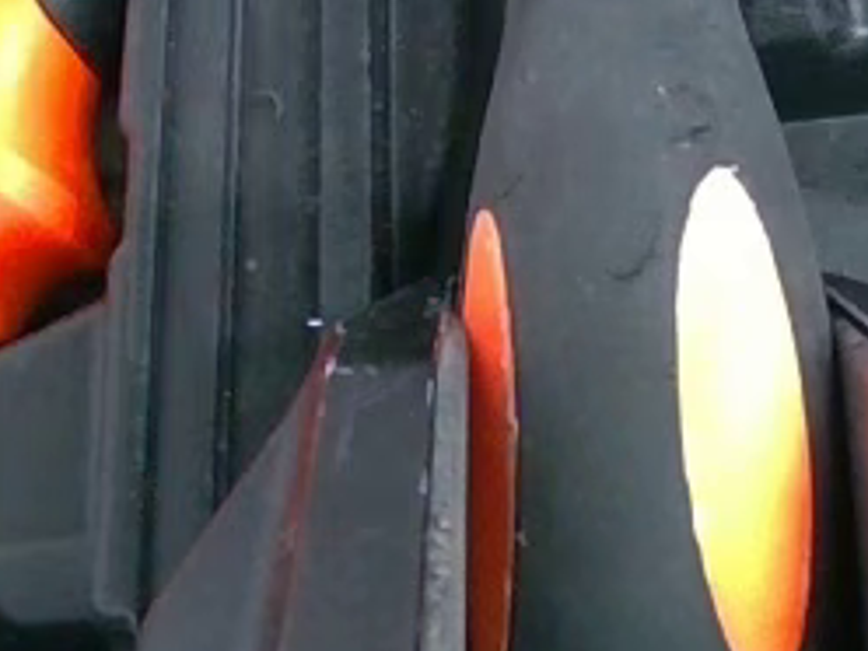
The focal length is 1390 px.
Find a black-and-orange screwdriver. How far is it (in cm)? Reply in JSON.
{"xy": [663, 428], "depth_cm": 7.4}
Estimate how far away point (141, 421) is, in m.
0.10
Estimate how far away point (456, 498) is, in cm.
7.0
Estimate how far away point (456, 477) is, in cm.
7.1
